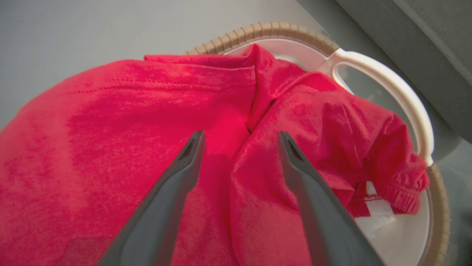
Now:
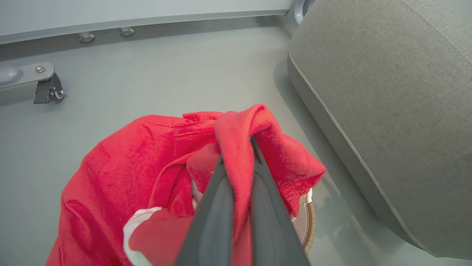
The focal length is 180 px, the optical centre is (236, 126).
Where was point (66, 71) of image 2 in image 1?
out of view
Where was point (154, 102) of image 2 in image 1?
[105, 62]
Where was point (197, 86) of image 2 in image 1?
[162, 16]
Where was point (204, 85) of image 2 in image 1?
[171, 11]
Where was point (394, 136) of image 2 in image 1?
out of view
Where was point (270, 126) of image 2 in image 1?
moved
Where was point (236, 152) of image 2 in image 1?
moved
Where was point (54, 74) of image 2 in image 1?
out of view
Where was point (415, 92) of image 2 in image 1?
out of view
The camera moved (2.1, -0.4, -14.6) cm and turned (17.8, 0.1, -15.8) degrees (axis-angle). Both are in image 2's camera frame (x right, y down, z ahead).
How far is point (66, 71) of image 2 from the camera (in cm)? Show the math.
Match in image 1: out of view, so can't triangulate
Depth ≈ 43.1 cm
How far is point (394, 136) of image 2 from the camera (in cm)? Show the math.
Match in image 1: out of view, so can't triangulate
Depth ≈ 29.7 cm
